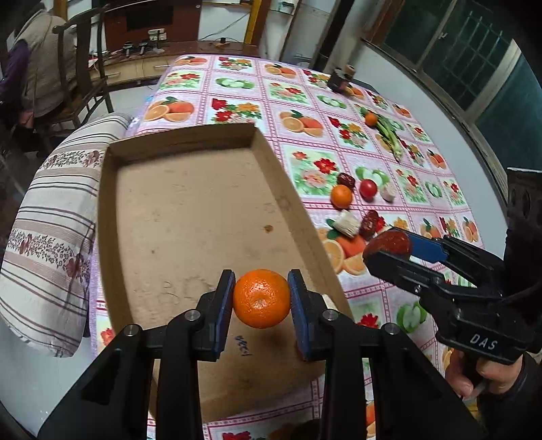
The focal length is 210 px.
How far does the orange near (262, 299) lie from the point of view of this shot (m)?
0.102 meters

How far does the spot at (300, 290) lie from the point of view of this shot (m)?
0.098 meters

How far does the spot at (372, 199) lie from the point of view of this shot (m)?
0.313 meters

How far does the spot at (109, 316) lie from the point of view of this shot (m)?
0.122 meters

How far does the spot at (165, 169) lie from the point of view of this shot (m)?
0.240 meters

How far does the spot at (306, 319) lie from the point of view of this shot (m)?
0.079 meters

